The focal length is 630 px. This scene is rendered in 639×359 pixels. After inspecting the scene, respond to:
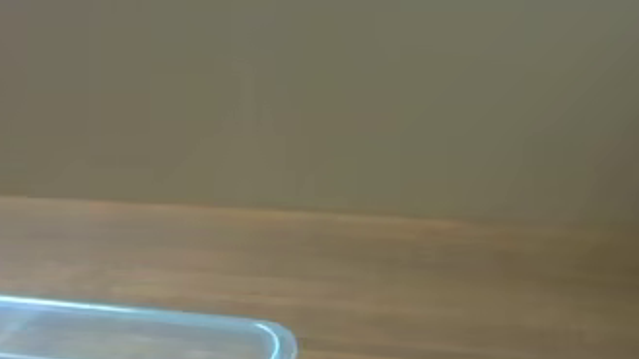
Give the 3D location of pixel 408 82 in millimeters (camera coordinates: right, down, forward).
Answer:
(84, -89, 588)

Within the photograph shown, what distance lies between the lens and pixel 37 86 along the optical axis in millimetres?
677

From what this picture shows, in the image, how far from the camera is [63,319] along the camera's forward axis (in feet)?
0.99

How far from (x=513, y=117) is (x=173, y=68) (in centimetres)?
32.7

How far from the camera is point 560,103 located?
1.845ft

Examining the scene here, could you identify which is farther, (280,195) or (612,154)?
(280,195)

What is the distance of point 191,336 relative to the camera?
287 mm

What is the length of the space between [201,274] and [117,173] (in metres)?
0.21

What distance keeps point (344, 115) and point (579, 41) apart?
22.4 centimetres

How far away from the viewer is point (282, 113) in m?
0.63

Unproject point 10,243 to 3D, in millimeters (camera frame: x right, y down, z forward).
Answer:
(-286, 62, 620)

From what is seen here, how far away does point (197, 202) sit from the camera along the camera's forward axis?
68.7 centimetres

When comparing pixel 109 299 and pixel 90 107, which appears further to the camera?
pixel 90 107

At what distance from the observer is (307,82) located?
24.05 inches

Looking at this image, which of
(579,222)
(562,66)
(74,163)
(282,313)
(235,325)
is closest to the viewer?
(235,325)

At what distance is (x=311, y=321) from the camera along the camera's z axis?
1.527ft

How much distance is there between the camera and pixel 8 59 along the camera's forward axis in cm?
67.2

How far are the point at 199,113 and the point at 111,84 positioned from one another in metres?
0.09

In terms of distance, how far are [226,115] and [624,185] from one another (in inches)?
15.47

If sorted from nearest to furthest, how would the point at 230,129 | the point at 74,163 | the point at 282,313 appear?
the point at 282,313
the point at 230,129
the point at 74,163

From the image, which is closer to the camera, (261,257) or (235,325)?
(235,325)

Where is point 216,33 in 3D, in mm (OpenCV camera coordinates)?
(-93, -134, 613)

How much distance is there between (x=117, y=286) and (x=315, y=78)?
0.26 meters
